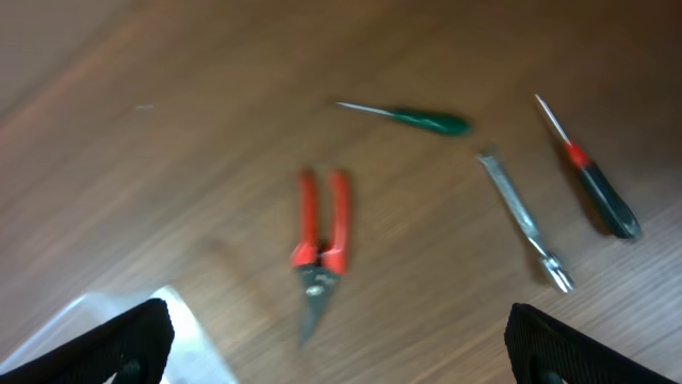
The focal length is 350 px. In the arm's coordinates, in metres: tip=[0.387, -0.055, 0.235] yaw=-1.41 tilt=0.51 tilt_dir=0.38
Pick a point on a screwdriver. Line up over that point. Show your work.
Screwdriver: pixel (619, 219)
Where the gripper would land: (369, 244)
Error right in the image ≈ 0.219 m
Error up in the image ≈ 0.026 m
Image right, in the arm's axes = (cos(yaw), sin(yaw)) = (cos(-1.41), sin(-1.41)) = (0.160, -0.987)
Image up, in the arm's axes = (-sin(yaw), cos(yaw)) = (0.987, 0.160)
Move = error right · image right + error up · image up = 0.219 · (0.160, -0.987) + 0.026 · (0.987, 0.160) = (0.061, -0.212) m
Goal = tip + move = (0.387, -0.055) + (0.061, -0.212) = (0.448, -0.267) m
Distance to move = √(0.061² + (-0.212)²) = 0.221 m
Already lined up (within 0.02 m)? 0.221 ≥ 0.02, so no
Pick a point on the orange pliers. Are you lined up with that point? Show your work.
Orange pliers: pixel (318, 260)
Where the gripper would land: (369, 244)
Error right in the image ≈ -0.050 m
Error up in the image ≈ -0.016 m
Image right, in the arm's axes = (cos(yaw), sin(yaw)) = (cos(-1.41), sin(-1.41)) = (0.160, -0.987)
Image up, in the arm's axes = (-sin(yaw), cos(yaw)) = (0.987, 0.160)
Move = error right · image right + error up · image up = -0.050 · (0.160, -0.987) + (-0.016) · (0.987, 0.160) = (-0.024, 0.047) m
Goal = tip + move = (0.387, -0.055) + (-0.024, 0.047) = (0.363, -0.008) m
Distance to move = √((-0.024)² + 0.047²) = 0.053 m
Lined up (within 0.02 m)? 0.053 ≥ 0.02, so no
